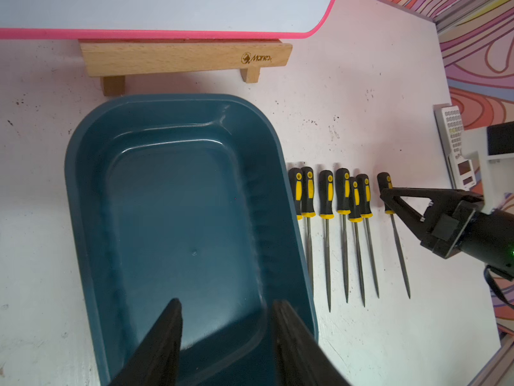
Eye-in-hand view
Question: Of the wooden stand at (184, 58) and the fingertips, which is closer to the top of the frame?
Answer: The wooden stand at (184, 58) is closer to the top edge than the fingertips.

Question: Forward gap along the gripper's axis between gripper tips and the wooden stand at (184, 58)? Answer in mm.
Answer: Something like 142 mm.

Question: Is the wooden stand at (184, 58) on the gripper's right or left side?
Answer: My answer: left.

